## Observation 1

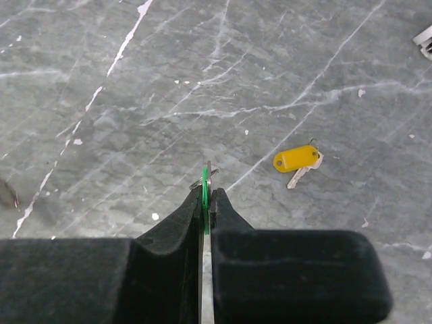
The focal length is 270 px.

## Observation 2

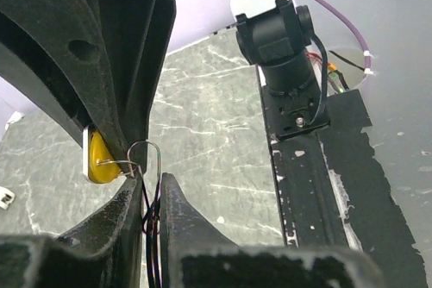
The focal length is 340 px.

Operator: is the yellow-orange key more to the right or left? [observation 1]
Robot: Right
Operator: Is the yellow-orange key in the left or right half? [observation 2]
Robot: Left
